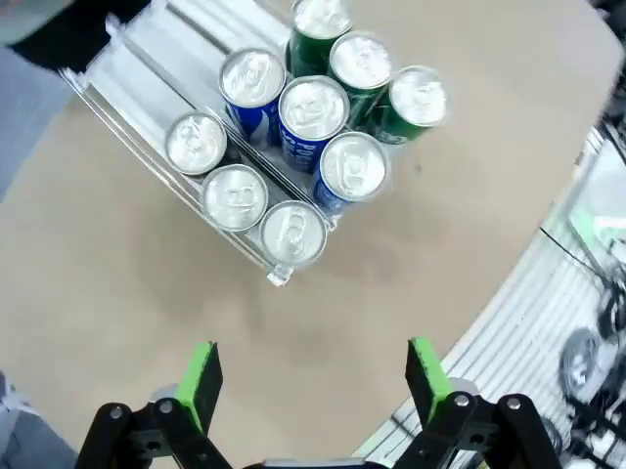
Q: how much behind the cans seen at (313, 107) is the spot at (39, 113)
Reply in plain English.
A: The additional distance from the camera to the spot at (39, 113), beyond the cans seen at (313, 107), is 917 mm.
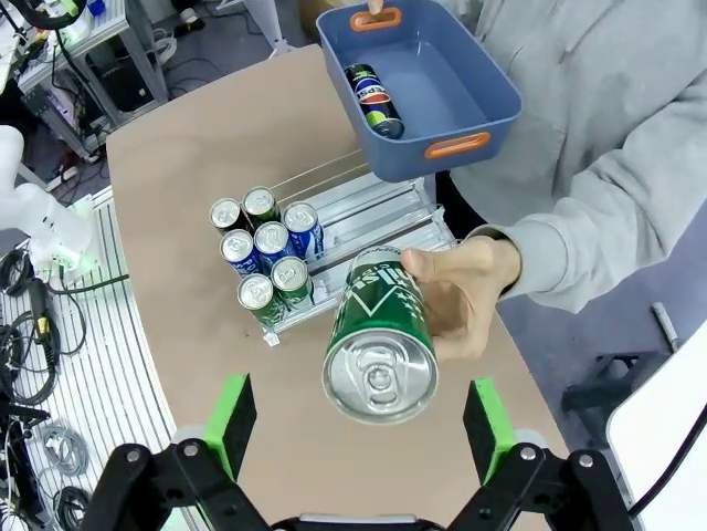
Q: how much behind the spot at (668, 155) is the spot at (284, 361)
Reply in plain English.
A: The additional distance from the camera to the spot at (284, 361), beyond the spot at (668, 155), is 309 mm.
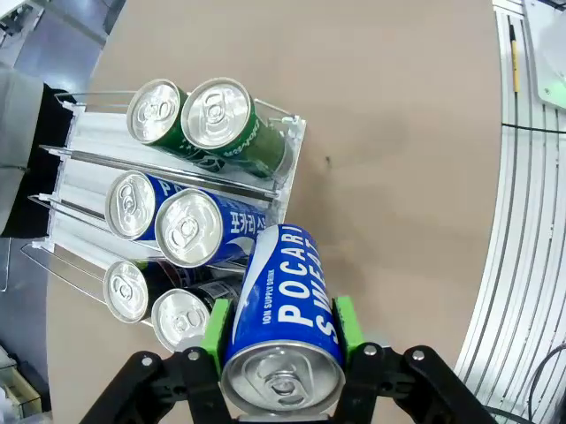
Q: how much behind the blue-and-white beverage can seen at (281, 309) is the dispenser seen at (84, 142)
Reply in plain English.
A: The additional distance from the camera to the dispenser seen at (84, 142), beyond the blue-and-white beverage can seen at (281, 309), is 287 mm.
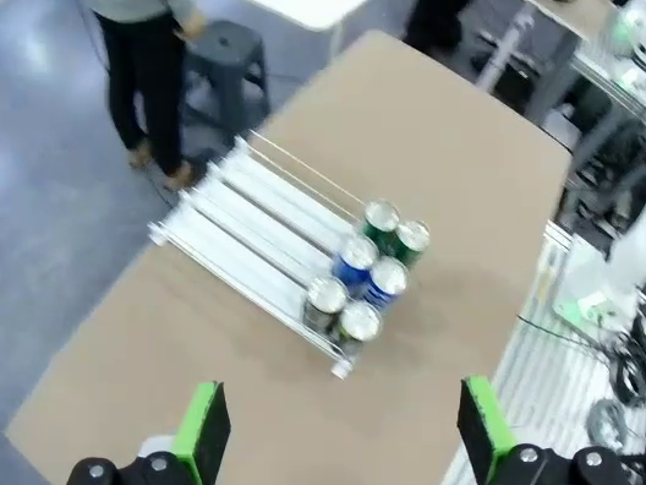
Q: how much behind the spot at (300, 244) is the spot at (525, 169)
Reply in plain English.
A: The additional distance from the camera to the spot at (525, 169), beyond the spot at (300, 244), is 183 mm.
